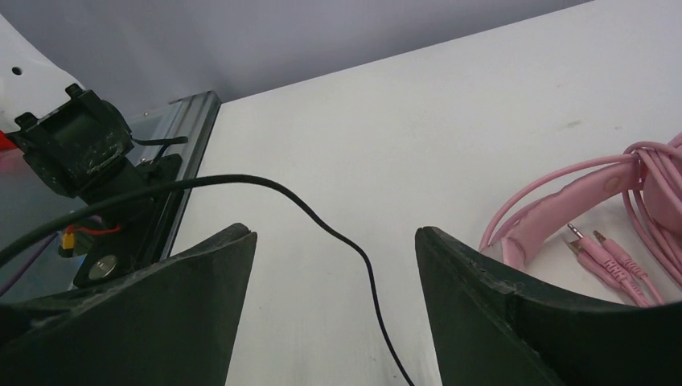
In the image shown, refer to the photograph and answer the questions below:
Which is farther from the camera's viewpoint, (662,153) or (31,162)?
(31,162)

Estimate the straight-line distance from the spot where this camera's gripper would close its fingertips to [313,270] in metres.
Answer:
0.159

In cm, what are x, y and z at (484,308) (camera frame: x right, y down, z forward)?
(3.2, 2.6, 7.6)

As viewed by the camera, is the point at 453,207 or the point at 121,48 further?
the point at 121,48

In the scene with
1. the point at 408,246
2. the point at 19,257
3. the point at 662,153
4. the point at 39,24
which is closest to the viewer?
the point at 662,153

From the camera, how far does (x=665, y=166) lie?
0.665 feet

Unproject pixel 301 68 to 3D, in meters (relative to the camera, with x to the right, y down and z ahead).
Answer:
(-0.065, -0.215, 0.607)

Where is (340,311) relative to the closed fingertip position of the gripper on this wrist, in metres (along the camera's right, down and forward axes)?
(0.004, 0.074, 0.116)

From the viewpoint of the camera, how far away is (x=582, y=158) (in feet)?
1.019

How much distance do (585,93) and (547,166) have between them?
12.6cm

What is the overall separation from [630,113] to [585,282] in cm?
20.6

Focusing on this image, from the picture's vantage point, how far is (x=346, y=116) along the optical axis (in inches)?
18.11

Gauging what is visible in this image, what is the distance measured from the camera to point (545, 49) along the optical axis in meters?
0.452

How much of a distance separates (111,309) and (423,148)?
347 millimetres

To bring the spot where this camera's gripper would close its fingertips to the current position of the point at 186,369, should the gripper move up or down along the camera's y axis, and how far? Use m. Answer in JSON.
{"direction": "down", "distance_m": 0.024}

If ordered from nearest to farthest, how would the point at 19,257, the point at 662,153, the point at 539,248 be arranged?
the point at 662,153 → the point at 539,248 → the point at 19,257

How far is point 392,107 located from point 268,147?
0.555 ft

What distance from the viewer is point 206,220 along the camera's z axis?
0.384 metres

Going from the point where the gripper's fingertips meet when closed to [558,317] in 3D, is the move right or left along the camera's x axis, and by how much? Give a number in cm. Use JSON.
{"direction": "right", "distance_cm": 3.5}

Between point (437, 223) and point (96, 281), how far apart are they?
1.104 ft

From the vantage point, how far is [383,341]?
0.792 feet

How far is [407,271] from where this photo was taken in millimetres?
275

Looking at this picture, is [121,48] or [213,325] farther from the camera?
[121,48]

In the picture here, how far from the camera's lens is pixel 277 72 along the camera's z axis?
24.03 inches

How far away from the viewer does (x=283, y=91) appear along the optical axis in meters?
0.563

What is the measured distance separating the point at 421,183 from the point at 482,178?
0.187 ft

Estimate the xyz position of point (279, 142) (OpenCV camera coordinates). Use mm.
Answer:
(-77, -64, 457)
